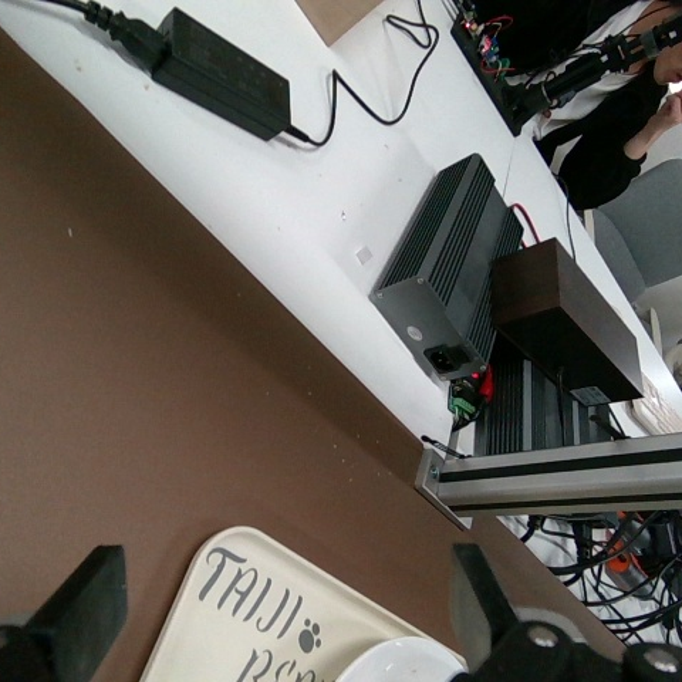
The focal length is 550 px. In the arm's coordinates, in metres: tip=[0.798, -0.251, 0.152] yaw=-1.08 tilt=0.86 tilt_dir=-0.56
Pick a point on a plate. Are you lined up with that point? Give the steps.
Plate: pixel (407, 659)
Where the gripper would land if lowered straight down: (77, 544)
Error right in the image: about 0.216 m
Error up in the image: about -0.084 m
Image right, in the arm's axes = (cos(yaw), sin(yaw)) = (cos(-1.08), sin(-1.08)) = (0.471, -0.882)
Image up, in the arm's axes = (-sin(yaw), cos(yaw)) = (0.882, 0.471)
Move = error right * image right + error up * image up = 0.216 * (0.471, -0.882) + (-0.084) * (0.882, 0.471) = (0.028, -0.230) m
New position = tip + move = (0.798, -0.251) + (0.028, -0.230) = (0.826, -0.481) m
Distance to move = sqrt(0.028^2 + (-0.230)^2) = 0.232 m
Lined up (within 0.02 m)? 0.232 >= 0.02, so no
